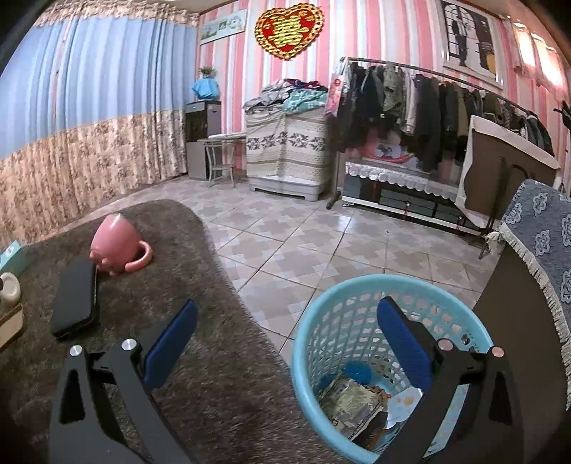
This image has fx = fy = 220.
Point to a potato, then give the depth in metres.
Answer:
I'd need a view that shows the potato, and this one doesn't.
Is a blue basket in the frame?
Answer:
Yes.
